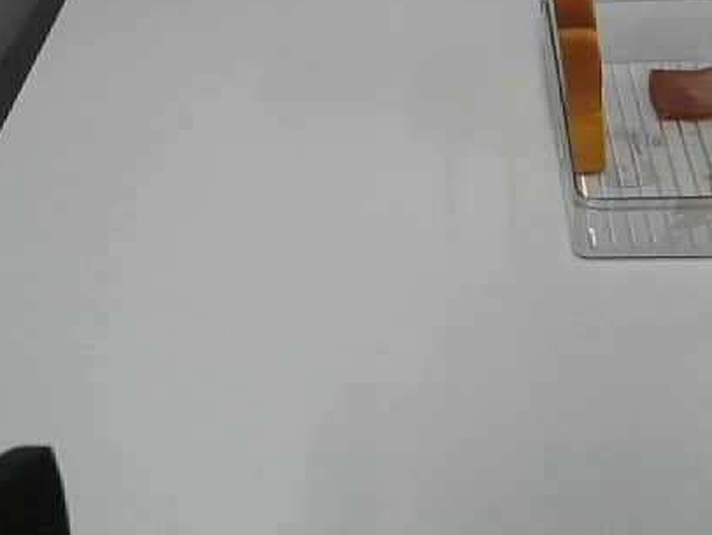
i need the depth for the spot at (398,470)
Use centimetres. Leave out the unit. 39
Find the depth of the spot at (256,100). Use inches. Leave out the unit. 22
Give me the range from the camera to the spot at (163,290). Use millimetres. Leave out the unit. 469
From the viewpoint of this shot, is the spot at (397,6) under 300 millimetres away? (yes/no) no
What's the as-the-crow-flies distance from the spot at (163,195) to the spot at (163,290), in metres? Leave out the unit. 0.07
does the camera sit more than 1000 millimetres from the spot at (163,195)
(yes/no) no
